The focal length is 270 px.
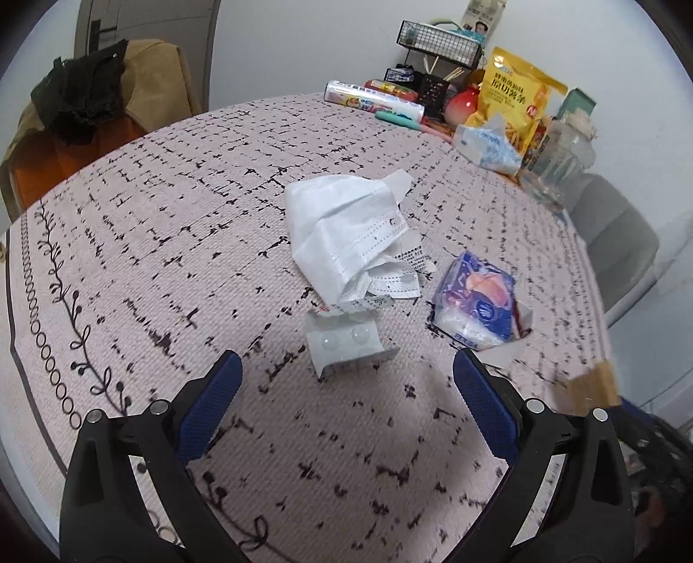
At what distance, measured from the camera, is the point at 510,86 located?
1.392 ft

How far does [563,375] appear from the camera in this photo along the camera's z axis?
0.161m

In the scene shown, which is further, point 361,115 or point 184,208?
point 361,115

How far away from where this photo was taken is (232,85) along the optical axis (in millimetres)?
1142

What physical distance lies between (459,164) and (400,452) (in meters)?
0.427

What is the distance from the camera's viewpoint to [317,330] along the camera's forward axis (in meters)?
0.140

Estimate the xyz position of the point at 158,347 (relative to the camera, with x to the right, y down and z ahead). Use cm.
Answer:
(-10.0, 3.7, 11.2)

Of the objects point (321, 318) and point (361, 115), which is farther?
point (361, 115)

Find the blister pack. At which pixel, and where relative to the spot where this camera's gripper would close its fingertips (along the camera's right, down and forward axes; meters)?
(346, 341), offset (0.000, 0.000, 0.010)

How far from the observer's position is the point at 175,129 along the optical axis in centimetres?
27.3

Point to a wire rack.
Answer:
(441,41)

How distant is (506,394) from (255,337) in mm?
119

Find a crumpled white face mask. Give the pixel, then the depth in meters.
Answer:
[346,229], 0.141 meters

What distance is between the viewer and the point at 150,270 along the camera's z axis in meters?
0.138

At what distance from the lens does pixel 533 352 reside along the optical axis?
170 millimetres

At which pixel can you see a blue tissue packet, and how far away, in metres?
(476, 303), 0.159 metres

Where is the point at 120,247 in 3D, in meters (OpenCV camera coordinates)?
(-0.164, -0.022, 0.141)

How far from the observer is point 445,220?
0.252 m

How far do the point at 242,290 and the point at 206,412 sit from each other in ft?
0.277

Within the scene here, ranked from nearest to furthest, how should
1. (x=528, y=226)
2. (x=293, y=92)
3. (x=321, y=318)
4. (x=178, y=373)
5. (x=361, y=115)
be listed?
(x=178, y=373) < (x=321, y=318) < (x=528, y=226) < (x=361, y=115) < (x=293, y=92)

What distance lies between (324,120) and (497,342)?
0.387 m
